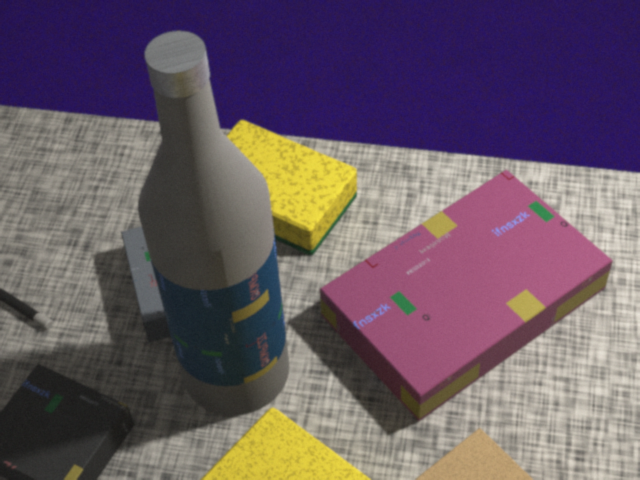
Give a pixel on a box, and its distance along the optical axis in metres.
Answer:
(463, 292), 0.782 metres

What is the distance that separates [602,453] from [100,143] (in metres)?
0.470

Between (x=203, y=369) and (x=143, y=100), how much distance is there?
1.616 metres

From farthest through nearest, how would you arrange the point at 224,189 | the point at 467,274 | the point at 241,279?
the point at 467,274
the point at 241,279
the point at 224,189

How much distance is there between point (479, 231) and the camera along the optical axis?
814mm

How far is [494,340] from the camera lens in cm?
75.7

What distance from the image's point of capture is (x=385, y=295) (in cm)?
78.3

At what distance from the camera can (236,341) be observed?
69.9 cm

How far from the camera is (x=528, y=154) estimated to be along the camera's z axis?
2.145m

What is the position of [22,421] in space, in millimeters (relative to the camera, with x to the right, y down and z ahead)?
(-197, 120, 742)

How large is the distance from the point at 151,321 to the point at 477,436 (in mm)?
247

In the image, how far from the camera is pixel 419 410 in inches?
29.49

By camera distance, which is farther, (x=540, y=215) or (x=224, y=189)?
(x=540, y=215)

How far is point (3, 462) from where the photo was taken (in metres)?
0.725

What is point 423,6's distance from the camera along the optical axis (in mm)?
2415

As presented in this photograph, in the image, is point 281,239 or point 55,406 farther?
point 281,239

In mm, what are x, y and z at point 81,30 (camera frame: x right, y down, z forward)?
(-512, -450, 2412)

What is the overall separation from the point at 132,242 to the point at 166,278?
7.12 inches
